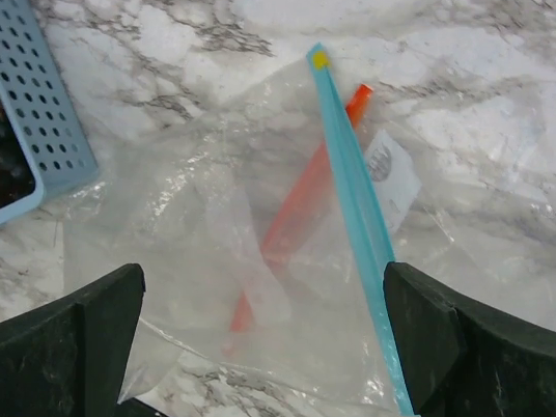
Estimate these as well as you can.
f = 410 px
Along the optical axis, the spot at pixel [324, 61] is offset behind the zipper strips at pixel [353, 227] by 65 mm.
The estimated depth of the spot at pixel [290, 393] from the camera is 389 mm.
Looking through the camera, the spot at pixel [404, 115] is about 323 mm away.
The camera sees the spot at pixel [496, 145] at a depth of 310 mm.
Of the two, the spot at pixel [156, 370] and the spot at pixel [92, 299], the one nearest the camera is the spot at pixel [92, 299].
